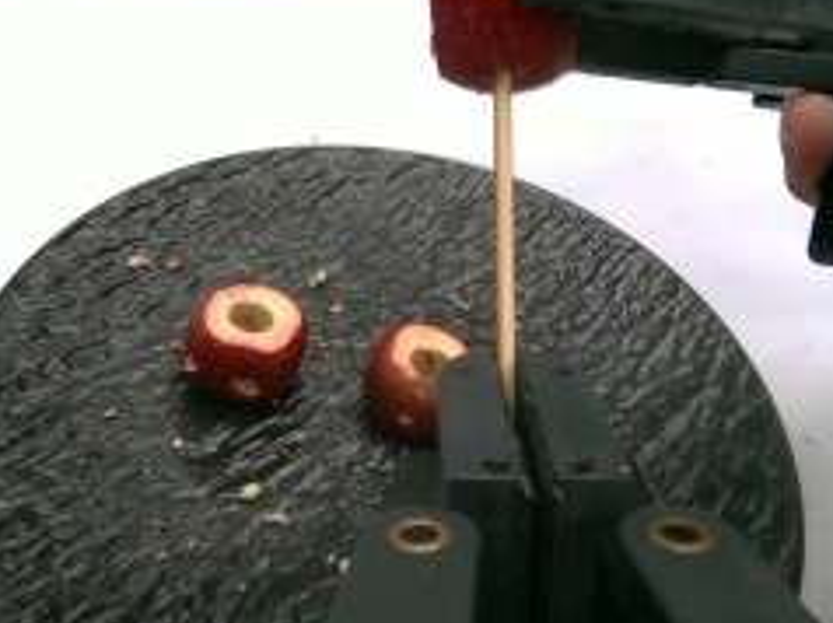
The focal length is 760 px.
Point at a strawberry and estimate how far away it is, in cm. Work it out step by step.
Pixel: (495, 36)
Edge pixels: (432, 21), (572, 21)
Size in the image = 572 - 432 = 140 px
Actual size ≈ 1.9 cm
Distance = focal length × actual size / size in the image = 760 × 1.9 / 140 = 10.3 cm
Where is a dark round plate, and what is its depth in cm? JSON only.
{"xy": [120, 551], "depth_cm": 15.8}
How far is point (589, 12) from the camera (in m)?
0.092
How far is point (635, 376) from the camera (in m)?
0.224
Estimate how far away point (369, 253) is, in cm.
24.2
